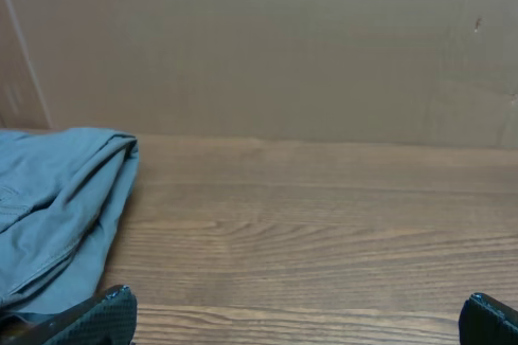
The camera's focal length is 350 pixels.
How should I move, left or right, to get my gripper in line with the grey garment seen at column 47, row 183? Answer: Left.
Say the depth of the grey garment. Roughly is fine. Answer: 32 centimeters.
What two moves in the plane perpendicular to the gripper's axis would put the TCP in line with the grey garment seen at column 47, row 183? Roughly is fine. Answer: Left: 24 centimeters, down: 7 centimeters.
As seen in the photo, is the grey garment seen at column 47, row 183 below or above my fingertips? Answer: Above.
